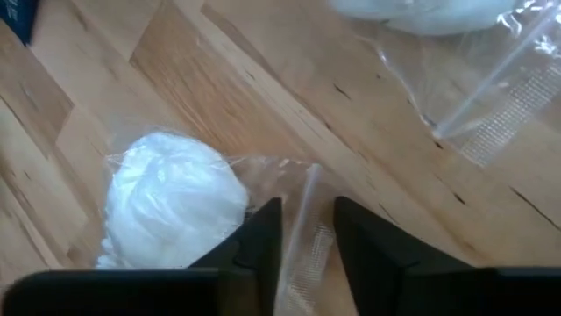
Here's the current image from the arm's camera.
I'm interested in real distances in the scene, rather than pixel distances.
What's the distance between point x=142, y=197 and point x=488, y=192? -> ~4.9 inches
What's the depth of point x=488, y=192 in this frame? -> ~3.4 inches
Would point x=142, y=197 be more than 9 inches from the camera in this shot? Reply YES or NO. -> NO
Can you estimate how far point x=26, y=272 is from point x=107, y=114? -> ~5.0 inches
